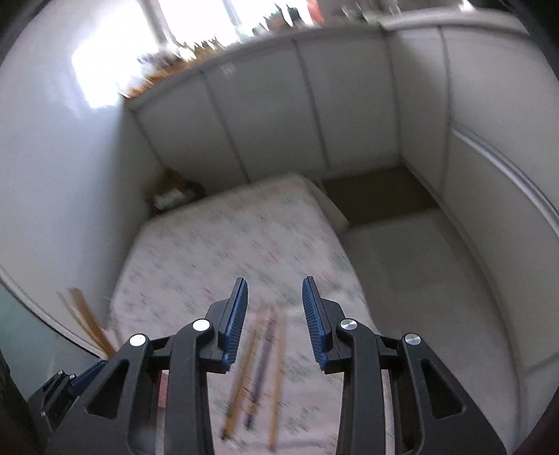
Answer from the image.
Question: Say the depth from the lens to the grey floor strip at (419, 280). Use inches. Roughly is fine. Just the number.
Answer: 23

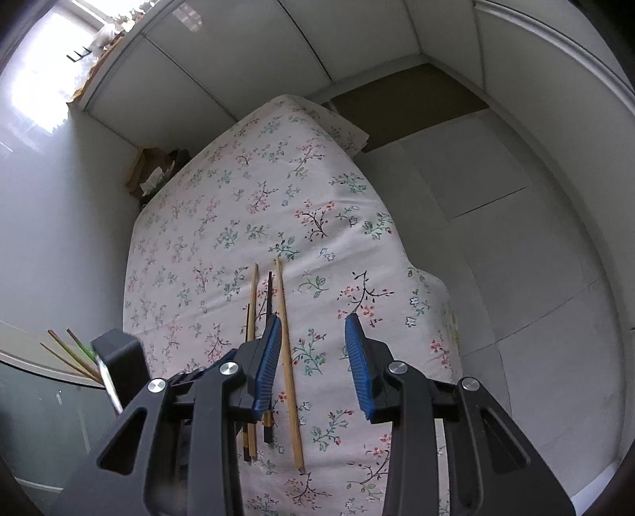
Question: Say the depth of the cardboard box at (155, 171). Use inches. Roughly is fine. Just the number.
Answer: 25

